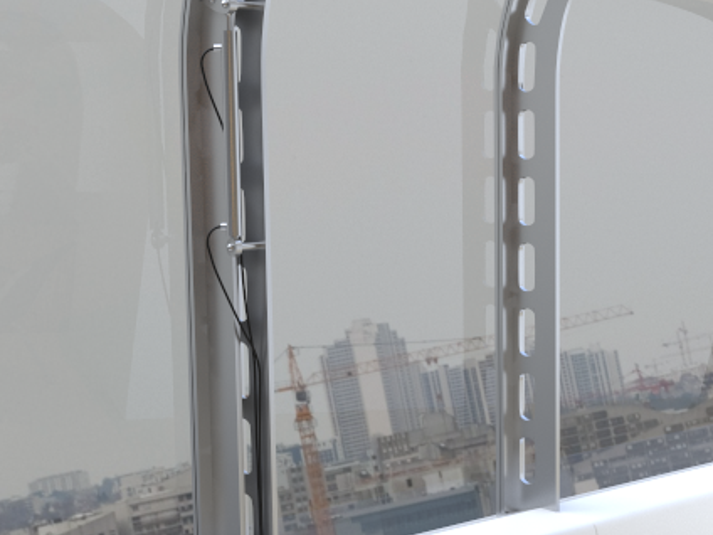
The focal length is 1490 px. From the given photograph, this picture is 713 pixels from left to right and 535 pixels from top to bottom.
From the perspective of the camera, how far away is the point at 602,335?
23.6 feet

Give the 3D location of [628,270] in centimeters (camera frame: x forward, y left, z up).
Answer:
(728, -134, -1)

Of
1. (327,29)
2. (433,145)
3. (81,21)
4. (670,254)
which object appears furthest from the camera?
(670,254)

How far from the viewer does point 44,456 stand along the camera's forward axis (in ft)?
17.8

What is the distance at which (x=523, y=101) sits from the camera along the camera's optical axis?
21.7 ft

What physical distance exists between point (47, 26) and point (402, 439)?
2.31m

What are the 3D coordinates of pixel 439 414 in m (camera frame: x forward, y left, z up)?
(6.58, -0.37, -0.65)

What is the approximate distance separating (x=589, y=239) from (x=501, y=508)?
135 cm

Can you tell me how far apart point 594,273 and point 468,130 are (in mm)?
1062

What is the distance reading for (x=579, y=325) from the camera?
7090 mm

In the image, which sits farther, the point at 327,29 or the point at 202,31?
the point at 327,29

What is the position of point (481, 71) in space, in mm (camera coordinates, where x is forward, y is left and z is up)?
(6605, -556, 864)

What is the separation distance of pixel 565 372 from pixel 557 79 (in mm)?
1447

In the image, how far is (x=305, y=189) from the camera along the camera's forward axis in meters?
6.06

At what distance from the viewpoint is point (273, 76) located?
19.5ft

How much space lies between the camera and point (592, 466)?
7.21 metres

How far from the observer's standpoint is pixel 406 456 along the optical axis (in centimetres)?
647

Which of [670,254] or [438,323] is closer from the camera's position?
[438,323]

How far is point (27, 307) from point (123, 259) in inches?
16.0

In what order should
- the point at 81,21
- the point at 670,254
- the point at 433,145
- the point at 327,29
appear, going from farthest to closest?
the point at 670,254, the point at 433,145, the point at 327,29, the point at 81,21

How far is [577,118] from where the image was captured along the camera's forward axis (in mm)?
6993

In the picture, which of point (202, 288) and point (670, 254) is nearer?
point (202, 288)

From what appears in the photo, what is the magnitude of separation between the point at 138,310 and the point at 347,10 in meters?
1.49
